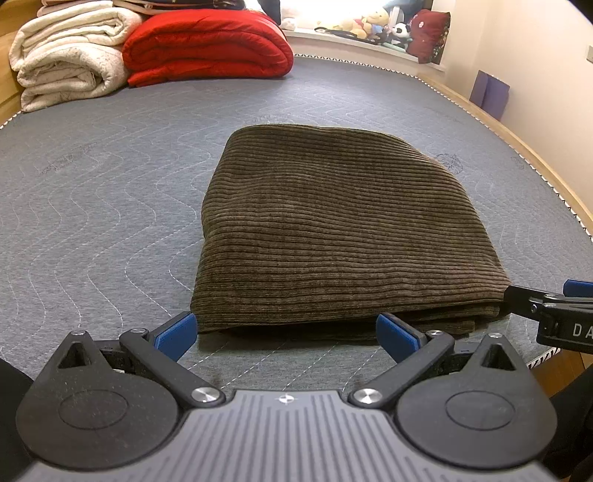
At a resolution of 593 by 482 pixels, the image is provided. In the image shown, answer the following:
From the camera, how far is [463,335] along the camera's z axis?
235 millimetres

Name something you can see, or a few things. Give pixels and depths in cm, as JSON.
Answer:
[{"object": "grey quilted mattress", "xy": [92, 207], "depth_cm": 30.9}, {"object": "folded red duvet", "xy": [208, 46], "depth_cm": 66.6}]

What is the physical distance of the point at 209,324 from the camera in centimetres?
19.0

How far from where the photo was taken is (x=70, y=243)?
26.3 centimetres

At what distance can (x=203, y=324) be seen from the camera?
0.624 ft

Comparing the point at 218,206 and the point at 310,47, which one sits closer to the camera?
the point at 218,206

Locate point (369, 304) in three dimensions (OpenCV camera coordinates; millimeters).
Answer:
(59, 43, 204)

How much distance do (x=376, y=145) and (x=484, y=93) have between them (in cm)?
134.1

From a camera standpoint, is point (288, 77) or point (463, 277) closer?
point (463, 277)

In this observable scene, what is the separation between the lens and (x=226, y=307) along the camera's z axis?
19.2 cm

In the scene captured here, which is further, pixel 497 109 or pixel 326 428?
pixel 497 109

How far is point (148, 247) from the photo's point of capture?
10.87 inches

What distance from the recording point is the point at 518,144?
73.3cm

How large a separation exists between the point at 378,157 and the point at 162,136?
39.5 cm

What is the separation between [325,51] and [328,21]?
1.072ft

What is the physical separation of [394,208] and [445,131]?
612mm

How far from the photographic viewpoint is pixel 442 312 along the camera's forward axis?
22.4 cm

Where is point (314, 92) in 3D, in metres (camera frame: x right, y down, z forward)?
(0.063, -0.457, 0.720)
